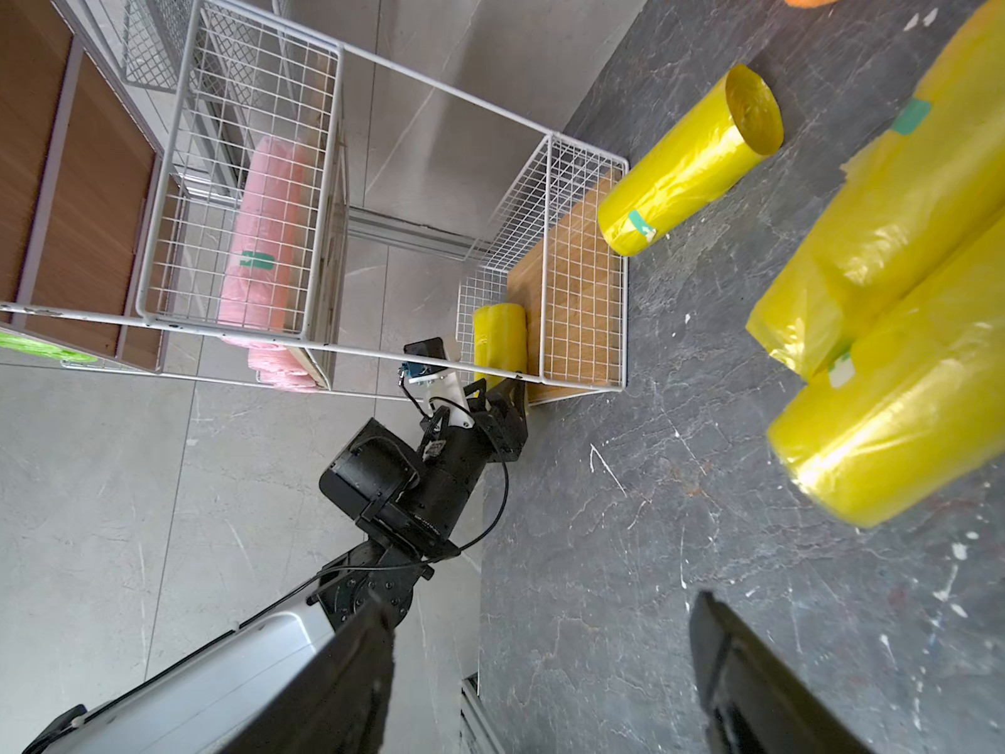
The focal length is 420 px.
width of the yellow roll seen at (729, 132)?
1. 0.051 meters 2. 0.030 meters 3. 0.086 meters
1
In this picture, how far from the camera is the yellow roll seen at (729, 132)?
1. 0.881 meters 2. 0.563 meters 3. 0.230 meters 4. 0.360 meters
3
